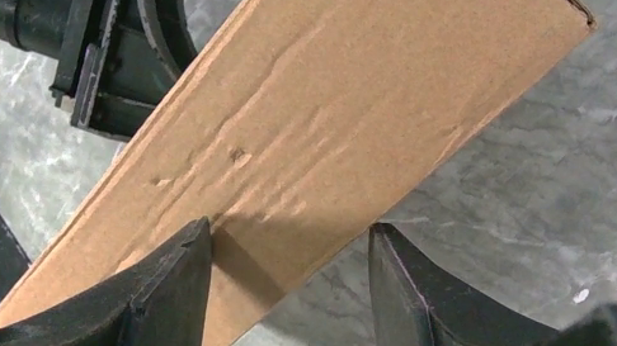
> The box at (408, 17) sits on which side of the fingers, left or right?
Right, as far as I can tell.
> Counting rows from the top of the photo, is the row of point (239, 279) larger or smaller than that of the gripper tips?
The row number is larger for point (239, 279).
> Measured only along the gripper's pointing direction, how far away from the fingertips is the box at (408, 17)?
Looks like 20 mm.
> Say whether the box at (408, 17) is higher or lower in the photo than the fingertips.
In the photo, the box at (408, 17) appears higher than the fingertips.
